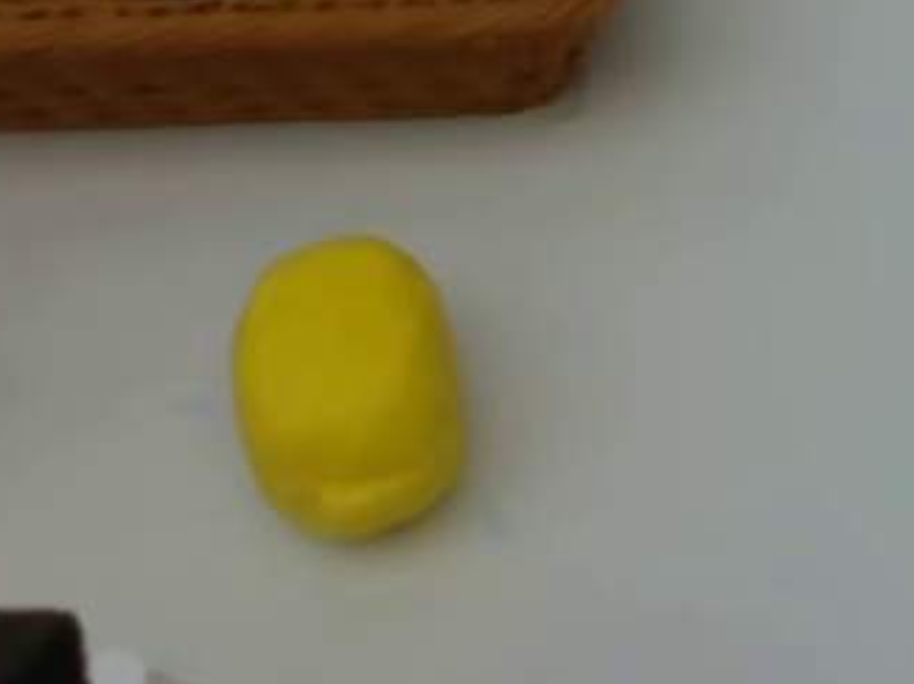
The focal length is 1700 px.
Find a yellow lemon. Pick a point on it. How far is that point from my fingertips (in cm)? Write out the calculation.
Where the fingertips would meet: at (677, 668), depth ≈ 12.0 cm
Yellow lemon: at (346, 388), depth ≈ 41.0 cm
Forward = object depth - fingertip depth = 41.0 - 12.0 = 29.0 cm
Right of the fingertips ≈ -7.4 cm
Down from the fingertips ≈ 0.5 cm
Distance = √(forward² + right² + down²) = √(29.0² + (-7.4)² + 0.5²) = 29.9 cm
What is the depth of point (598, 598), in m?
0.430
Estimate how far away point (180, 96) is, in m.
0.541
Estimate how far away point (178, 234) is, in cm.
52.7
